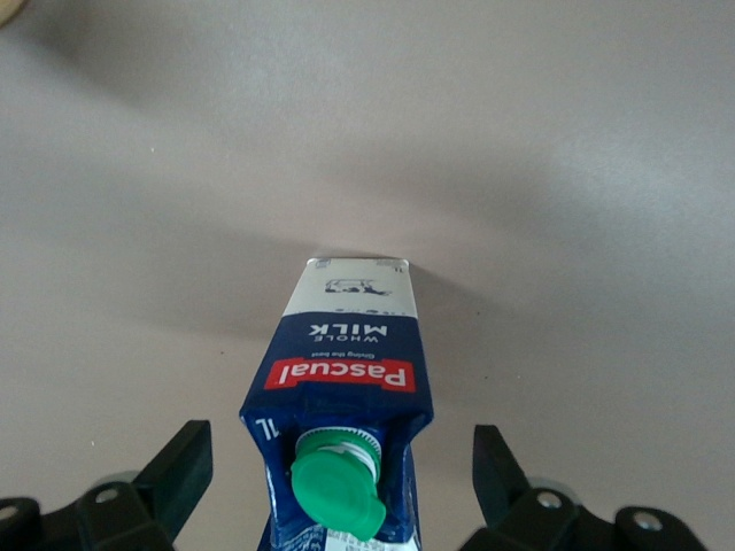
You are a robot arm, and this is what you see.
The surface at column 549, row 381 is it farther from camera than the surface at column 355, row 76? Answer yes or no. yes
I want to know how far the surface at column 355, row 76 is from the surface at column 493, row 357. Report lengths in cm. ~23.5 cm
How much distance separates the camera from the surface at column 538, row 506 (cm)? ~10.2 cm
